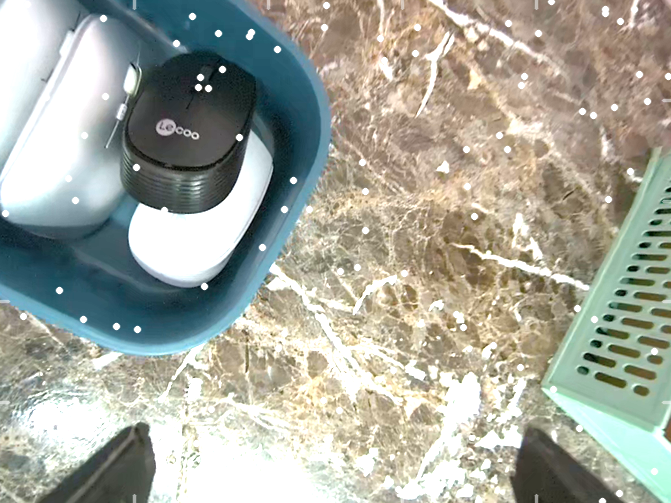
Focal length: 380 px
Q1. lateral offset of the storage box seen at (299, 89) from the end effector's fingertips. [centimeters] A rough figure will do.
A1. left: 2 cm

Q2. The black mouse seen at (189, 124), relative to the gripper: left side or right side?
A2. left

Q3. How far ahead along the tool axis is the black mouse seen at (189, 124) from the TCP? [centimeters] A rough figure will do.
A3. 13 cm

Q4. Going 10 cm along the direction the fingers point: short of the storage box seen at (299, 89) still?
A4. yes

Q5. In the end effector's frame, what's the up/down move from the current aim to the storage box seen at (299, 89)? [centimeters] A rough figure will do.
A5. up: 6 cm

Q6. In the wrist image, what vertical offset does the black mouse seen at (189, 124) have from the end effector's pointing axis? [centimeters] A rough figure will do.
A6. up: 5 cm

